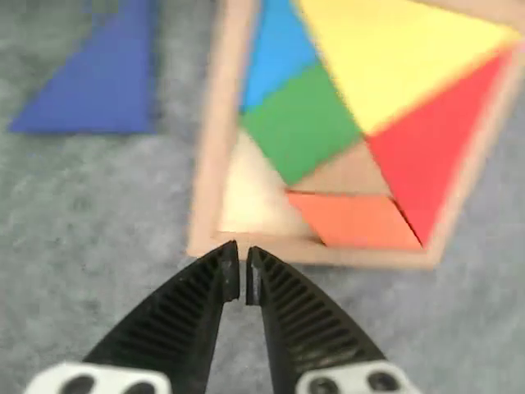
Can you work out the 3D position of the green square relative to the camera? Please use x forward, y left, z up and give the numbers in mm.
(150, -17, 27)

